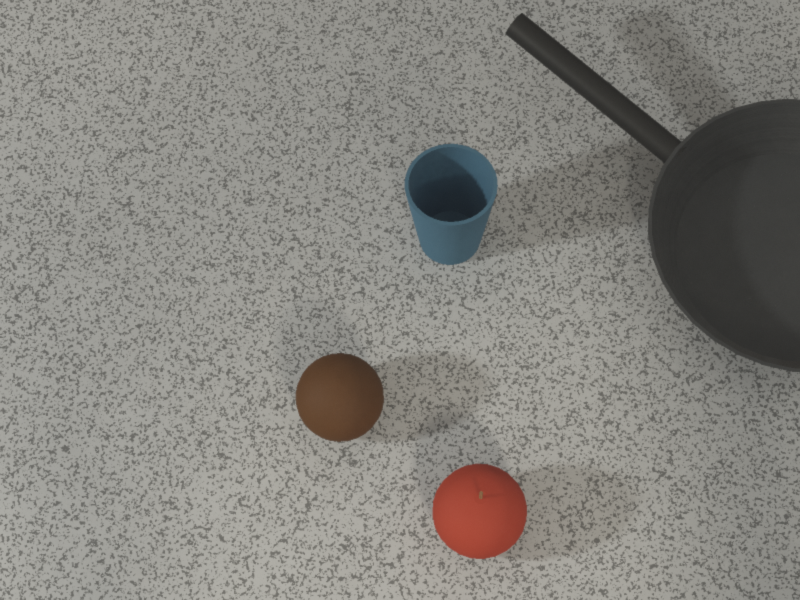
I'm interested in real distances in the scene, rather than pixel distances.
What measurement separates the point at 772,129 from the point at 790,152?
2.8cm

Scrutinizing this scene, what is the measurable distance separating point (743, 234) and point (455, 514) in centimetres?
34.8

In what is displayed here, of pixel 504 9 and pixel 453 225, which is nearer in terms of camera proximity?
pixel 453 225

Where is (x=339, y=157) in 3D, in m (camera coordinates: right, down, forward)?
(-0.050, -0.118, 1.392)

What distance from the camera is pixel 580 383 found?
1303mm

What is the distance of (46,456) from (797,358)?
584 mm

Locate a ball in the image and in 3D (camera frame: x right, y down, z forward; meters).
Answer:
[339,397], at (-0.044, 0.072, 1.232)

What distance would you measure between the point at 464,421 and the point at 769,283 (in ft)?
0.88

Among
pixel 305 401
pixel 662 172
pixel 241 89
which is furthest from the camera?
pixel 241 89

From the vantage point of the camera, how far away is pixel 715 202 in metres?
1.36

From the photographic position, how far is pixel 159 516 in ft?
4.14

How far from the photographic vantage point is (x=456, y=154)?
1299 millimetres

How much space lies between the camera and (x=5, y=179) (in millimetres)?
1388

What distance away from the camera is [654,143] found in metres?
1.34

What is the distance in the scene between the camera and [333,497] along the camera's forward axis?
126.7cm

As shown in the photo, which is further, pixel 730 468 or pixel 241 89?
pixel 241 89

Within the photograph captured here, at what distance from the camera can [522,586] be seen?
1.24 m

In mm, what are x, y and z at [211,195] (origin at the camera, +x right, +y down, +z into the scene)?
(-155, -86, 1378)
